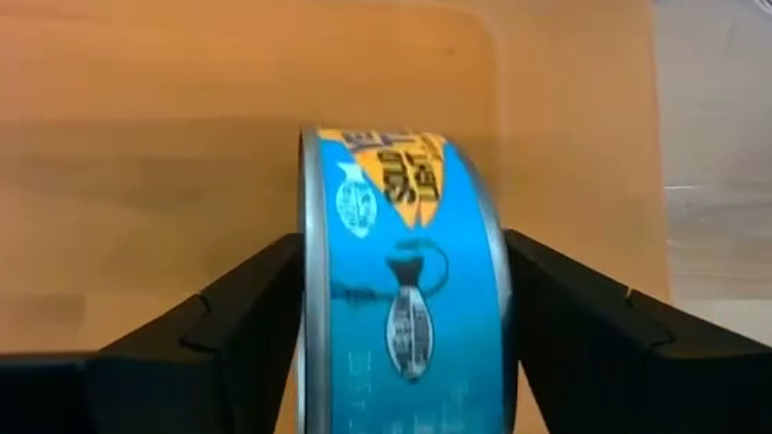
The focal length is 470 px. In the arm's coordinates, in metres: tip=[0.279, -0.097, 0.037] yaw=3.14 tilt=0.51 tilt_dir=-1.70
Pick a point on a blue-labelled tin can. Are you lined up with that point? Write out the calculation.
Blue-labelled tin can: pixel (404, 288)
Spot straight below the gripper: (409, 256)
Gap right in the image ≈ -0.006 m
Gap up in the image ≈ -0.005 m
Image right, in the arm's axes = (cos(yaw), sin(yaw)) = (cos(3.14), sin(3.14)) = (-1.000, 0.002)
Image up, in the arm's axes = (-sin(yaw), cos(yaw)) = (-0.002, -1.000)
Move = gap right × image right + gap up × image up = -0.006 × (-1.000, 0.002) + (-0.005) × (-0.002, -1.000) = (0.006, 0.005) m
Target = tip + move = (0.279, -0.097) + (0.006, 0.005) = (0.285, -0.092) m
Distance to move = √(0.006² + 0.005²) = 0.008 m
Lined up (within 0.02 m)? 0.008 < 0.02, so yes
